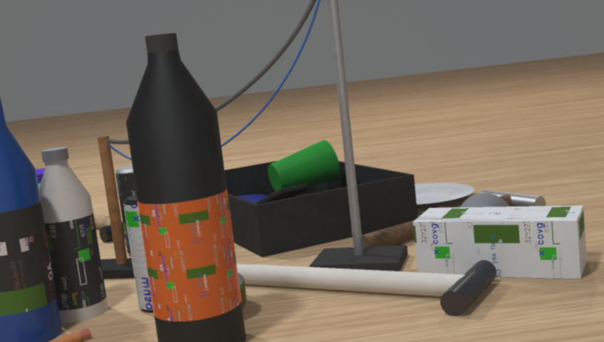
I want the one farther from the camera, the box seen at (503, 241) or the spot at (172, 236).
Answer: the box seen at (503, 241)
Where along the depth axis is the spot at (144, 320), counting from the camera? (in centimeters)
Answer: 90.1 cm
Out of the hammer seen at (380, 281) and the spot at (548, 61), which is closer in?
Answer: the hammer seen at (380, 281)
